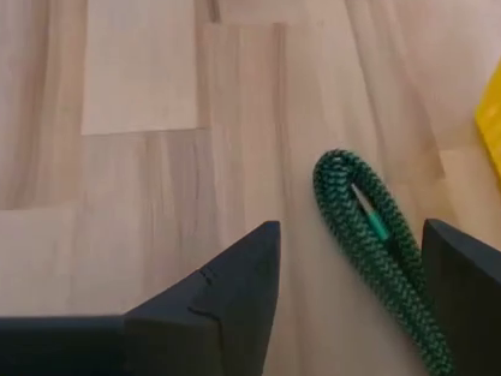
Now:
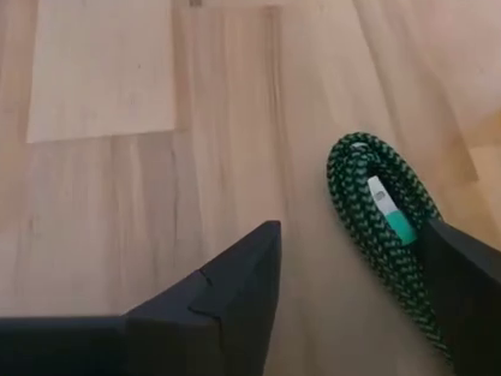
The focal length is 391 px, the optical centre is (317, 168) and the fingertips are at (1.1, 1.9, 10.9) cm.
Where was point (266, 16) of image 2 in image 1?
[274, 32]
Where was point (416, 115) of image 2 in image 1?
[396, 120]
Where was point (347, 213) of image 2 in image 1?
[330, 216]
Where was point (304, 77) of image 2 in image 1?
[304, 86]
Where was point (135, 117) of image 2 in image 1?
[165, 116]
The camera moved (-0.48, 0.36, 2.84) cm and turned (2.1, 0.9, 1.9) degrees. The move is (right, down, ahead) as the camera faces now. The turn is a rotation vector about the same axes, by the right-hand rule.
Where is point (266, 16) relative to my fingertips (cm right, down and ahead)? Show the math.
In image 1: (274, 32)
Lens distortion: small
With the camera's turn undone = (274, 32) rotated by (-2.1, -0.9, -1.9) degrees = (264, 49)
Parallax in y = 49 - 16 = 33 px
Pixels from centre = 49 - 168 = -119 px
Depth = (focal length * move down - pixels from centre * move ahead) / parallax = (391 * 0.36 - (-119) * 2.84) / 33 = (140.76 - (-337.96)) / 33 = 478.72 / 33 = 14.5 cm
Right of the camera = (x - centre x) * depth / focal length = (266 - 317) * 14.5 / 391 = -1.9 cm
Down from the camera = (y - centre y) * depth / focal length = (16 - 168) * 14.5 / 391 = -5.6 cm
Offset = (right, down, depth) - fingertips = (-1.9, -5.6, 14.5) - (1.1, 1.9, 10.9) = (-3.0, -7.5, 3.6) cm
Would the fingertips close on that exact spot? no
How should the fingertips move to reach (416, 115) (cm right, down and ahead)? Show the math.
In image 1: (396, 120)
Lens distortion: small
With the camera's turn undone = (396, 120) rotated by (-2.1, -0.9, -1.9) degrees = (388, 132)
Parallax in x = 388 - 416 = -28 px
Pixels from centre = 388 - 317 = 71 px
Depth = (focal length * move right - pixels from centre * move ahead) / parallax = (391 * (-0.48) - 71 * 2.84) / (-28) = (-187.68 - 201.64) / (-28) = -389.32 / (-28) = 13.9 cm
Right of the camera = (x - centre x) * depth / focal length = (416 - 317) * 13.9 / 391 = 3.5 cm
Down from the camera = (y - centre y) * depth / focal length = (115 - 168) * 13.9 / 391 = -1.9 cm
Offset = (right, down, depth) - fingertips = (3.5, -1.9, 13.9) - (1.1, 1.9, 10.9) = (2.4, -3.8, 3.0) cm
Would the fingertips close on that exact spot? no
